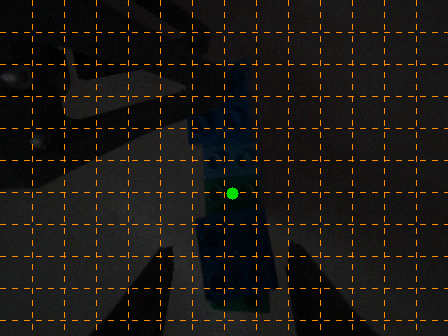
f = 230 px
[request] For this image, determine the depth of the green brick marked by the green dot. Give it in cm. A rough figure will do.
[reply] approximately 11cm
